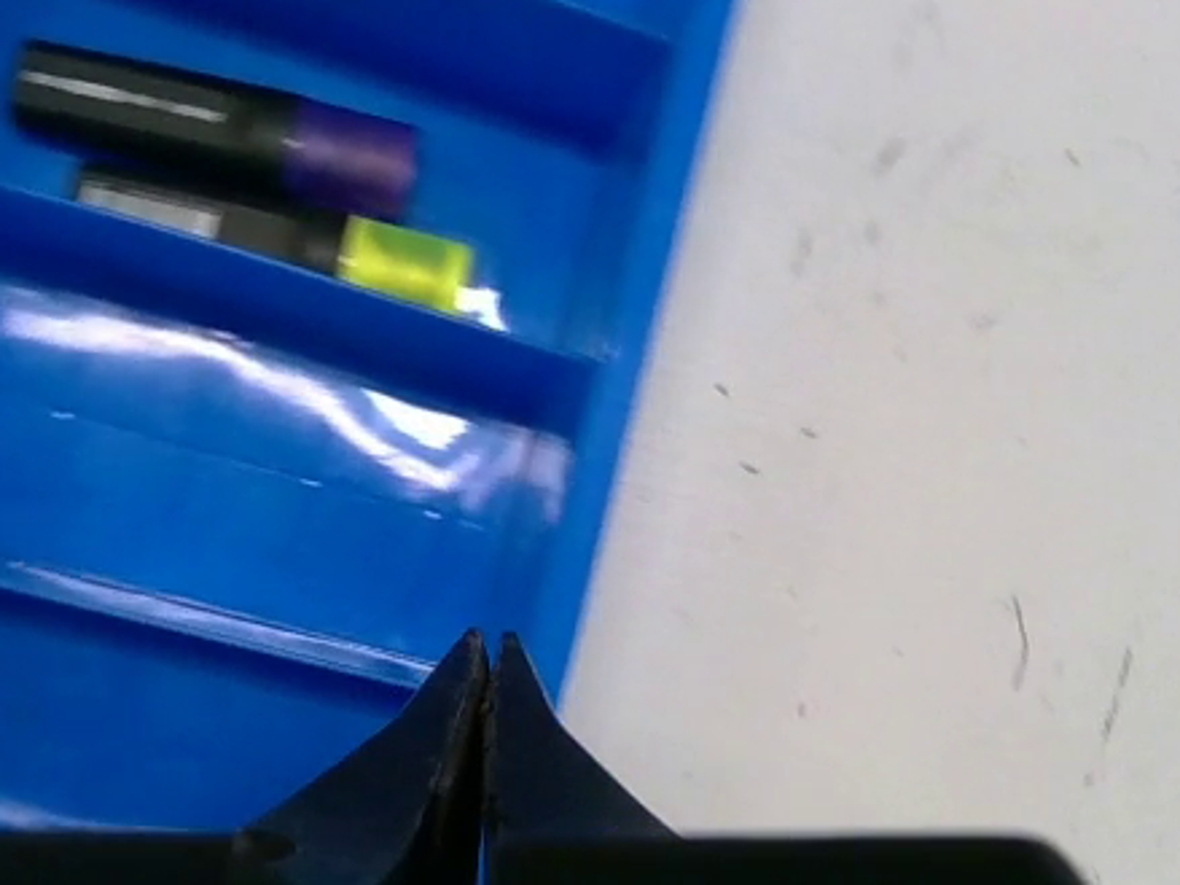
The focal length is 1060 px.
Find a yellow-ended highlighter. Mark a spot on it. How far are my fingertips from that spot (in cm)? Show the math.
Where the fingertips would meet: at (488, 658), depth ≈ 14.9 cm
Yellow-ended highlighter: at (415, 267), depth ≈ 28.0 cm
Forward = object depth − fingertip depth = 28.0 − 14.9 = 13.1 cm
Right of the fingertips ≈ -2.5 cm
Down from the fingertips ≈ -8.9 cm
Total distance = √(forward² + right² + down²) = √(13.1² + (-2.5)² + (-8.9)²) = 16.0 cm
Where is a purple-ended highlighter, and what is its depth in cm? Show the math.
Pixel: (229, 133)
Edge pixels: (14, 77), (413, 177)
Size in pixels = √((413 − 14)² + (177 − 77)²) = 411 px
Actual size ≈ 10.4 cm
Depth = focal length × actual size / size in pixels = 1060 × 10.4 / 411 = 26.8 cm
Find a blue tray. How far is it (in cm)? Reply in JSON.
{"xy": [81, 517], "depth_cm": 27.9}
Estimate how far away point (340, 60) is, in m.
0.293
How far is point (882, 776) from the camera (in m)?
0.319
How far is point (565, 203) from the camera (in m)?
0.304
